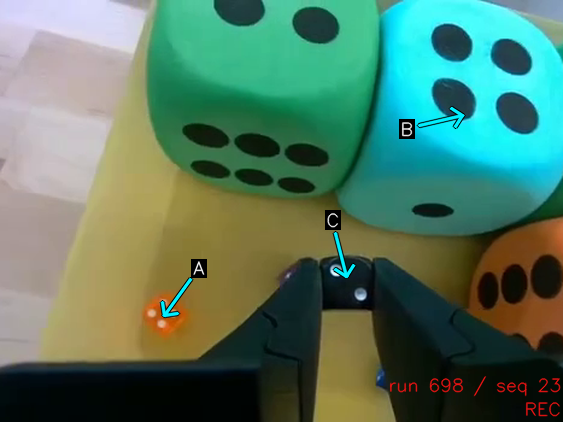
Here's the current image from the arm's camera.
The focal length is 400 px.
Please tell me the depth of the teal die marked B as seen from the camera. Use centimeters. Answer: The teal die marked B sits about 13.8 centimeters away.
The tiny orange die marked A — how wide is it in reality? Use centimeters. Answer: Close to 1.6 centimeters.
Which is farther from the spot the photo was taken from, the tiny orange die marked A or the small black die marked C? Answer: It would be the tiny orange die.
